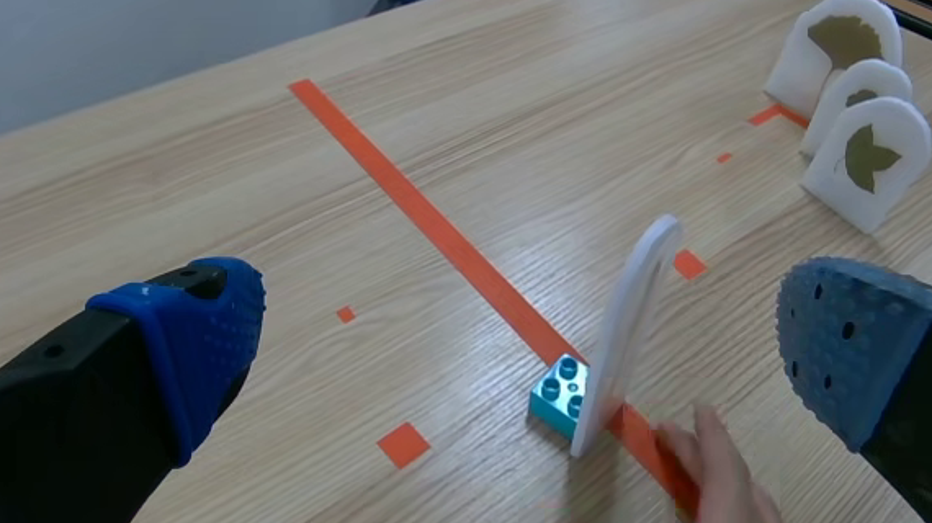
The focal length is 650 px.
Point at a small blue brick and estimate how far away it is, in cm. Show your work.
Pixel: (555, 402)
Edges: (546, 422), (584, 365)
Apparent size = sqrt((584 - 546)^2 + (422 - 365)^2) = 69 px
Real size ≈ 3.7 cm
Distance from the camera = focal length * real size / apparent size = 650 * 3.7 / 69 = 34.9 cm
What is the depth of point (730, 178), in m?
0.470
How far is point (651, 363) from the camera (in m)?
0.365
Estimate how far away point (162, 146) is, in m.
0.472
